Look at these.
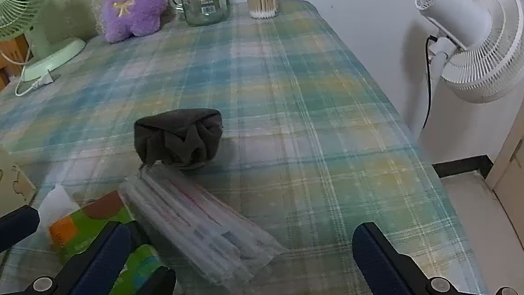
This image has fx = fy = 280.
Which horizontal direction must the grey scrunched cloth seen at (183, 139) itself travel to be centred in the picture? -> right
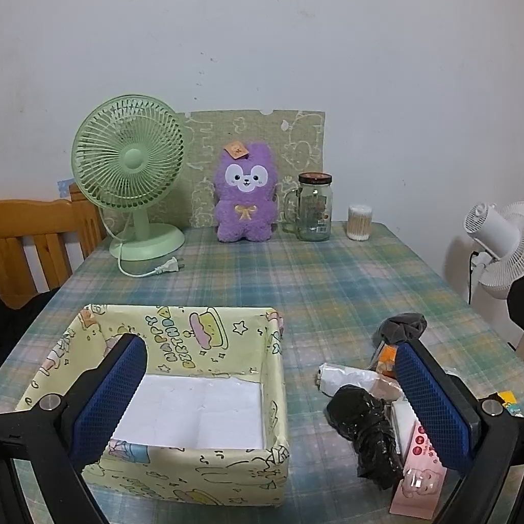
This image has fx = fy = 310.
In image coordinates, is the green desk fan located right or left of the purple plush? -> left
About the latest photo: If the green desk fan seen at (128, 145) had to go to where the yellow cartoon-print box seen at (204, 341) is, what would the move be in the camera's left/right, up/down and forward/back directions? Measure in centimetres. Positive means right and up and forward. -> 17.7, -26.7, -18.2
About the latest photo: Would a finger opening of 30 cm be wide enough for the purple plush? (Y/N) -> Y.
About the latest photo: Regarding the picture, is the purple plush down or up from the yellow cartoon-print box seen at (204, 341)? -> up
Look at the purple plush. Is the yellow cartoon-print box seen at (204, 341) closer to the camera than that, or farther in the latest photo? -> closer
